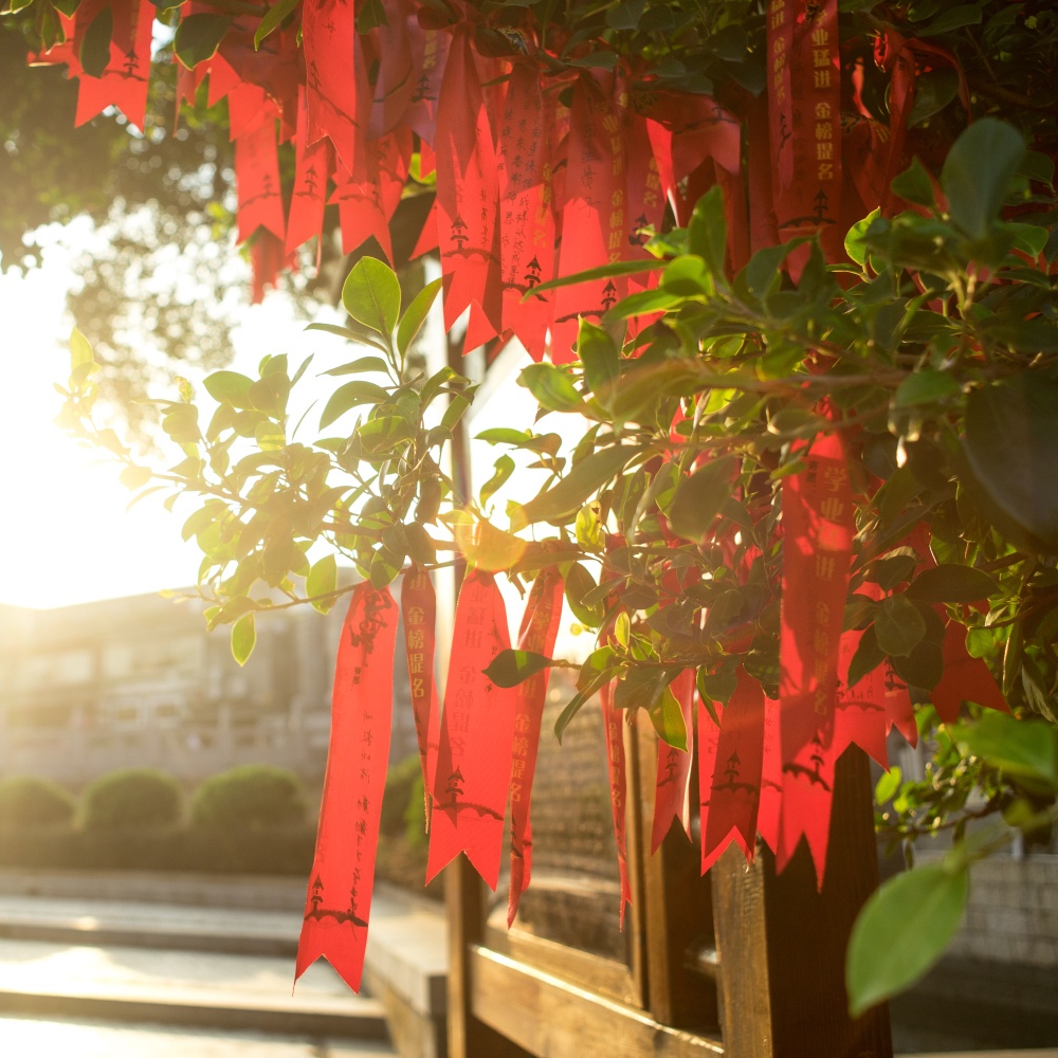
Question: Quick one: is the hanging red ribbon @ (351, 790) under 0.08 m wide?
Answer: Yes.

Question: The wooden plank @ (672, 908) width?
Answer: 0.077 m.

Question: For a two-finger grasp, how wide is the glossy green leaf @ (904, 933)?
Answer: 0.039 m.

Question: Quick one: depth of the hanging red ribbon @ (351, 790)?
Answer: 1.023 m.

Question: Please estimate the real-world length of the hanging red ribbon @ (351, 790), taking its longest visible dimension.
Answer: 0.302 m.

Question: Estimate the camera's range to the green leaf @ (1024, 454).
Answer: 0.670 m.

